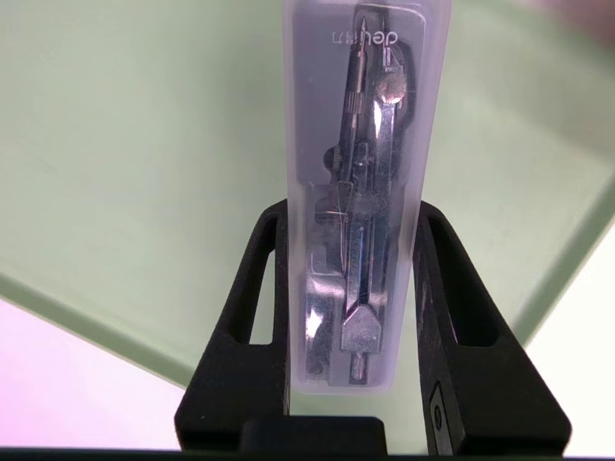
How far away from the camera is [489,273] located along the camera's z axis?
0.759 feet

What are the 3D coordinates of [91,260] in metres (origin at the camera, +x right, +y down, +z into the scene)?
(-0.131, 0.019, 0.253)

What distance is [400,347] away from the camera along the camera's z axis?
0.848 ft

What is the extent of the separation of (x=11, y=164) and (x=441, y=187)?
0.247m

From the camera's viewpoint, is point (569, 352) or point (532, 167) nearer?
point (532, 167)

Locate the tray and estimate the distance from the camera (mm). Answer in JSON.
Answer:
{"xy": [90, 161], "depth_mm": 239}

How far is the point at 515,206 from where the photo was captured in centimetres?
22.2

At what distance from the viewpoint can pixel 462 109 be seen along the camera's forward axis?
215 mm

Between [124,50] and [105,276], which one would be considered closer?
[124,50]

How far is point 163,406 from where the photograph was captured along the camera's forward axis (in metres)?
0.273

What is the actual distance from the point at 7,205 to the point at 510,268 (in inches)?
11.68

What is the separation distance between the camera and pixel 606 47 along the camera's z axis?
7.89 inches

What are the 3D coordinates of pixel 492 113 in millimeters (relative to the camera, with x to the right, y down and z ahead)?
(96, -61, 214)

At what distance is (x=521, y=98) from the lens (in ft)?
0.693

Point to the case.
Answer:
[365,129]

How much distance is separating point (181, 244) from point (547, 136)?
0.687ft

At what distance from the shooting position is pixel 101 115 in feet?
0.763

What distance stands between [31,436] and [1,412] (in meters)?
0.026
